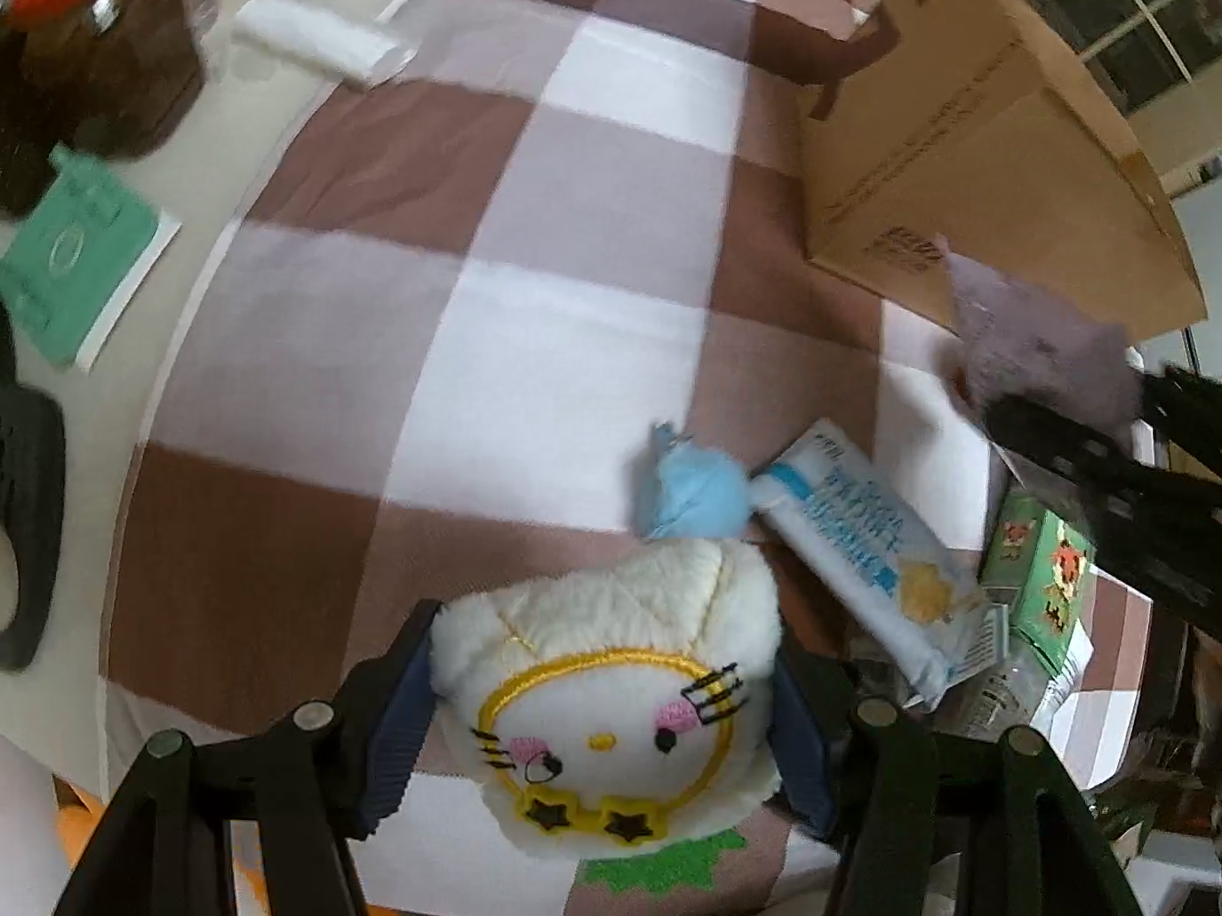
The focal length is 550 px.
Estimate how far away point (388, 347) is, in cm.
20.1
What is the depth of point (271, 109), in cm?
19.9
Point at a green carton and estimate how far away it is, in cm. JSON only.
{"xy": [1047, 581], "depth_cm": 23.6}
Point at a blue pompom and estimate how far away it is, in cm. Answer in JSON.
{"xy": [691, 492], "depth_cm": 19.3}
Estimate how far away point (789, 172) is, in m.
0.27
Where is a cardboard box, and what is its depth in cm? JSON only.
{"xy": [967, 137], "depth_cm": 14.7}
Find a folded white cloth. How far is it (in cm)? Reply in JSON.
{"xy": [318, 43], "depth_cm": 19.3}
